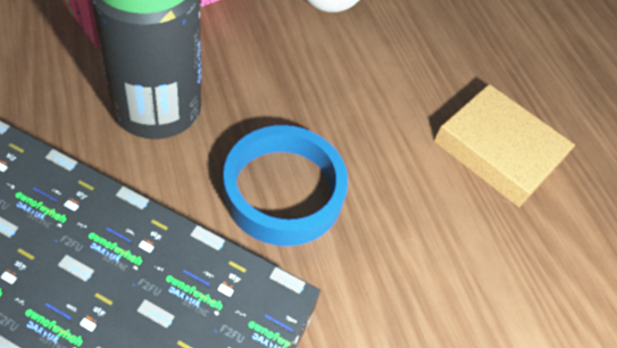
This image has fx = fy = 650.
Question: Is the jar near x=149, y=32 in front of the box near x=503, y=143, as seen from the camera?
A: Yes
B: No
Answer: A

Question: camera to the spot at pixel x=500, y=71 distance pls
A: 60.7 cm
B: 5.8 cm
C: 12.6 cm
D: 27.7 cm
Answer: A

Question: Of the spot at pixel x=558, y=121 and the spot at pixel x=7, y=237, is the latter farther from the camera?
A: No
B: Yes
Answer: A

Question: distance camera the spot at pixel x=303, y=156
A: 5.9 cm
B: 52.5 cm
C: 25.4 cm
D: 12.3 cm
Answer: B

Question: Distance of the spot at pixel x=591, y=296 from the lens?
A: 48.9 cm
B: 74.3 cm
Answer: A

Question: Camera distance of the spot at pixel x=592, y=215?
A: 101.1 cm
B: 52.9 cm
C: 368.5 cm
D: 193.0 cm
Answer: B

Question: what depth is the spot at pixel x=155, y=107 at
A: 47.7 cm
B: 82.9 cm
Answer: A

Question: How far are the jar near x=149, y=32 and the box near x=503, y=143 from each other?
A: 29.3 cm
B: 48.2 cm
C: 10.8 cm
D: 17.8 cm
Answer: A

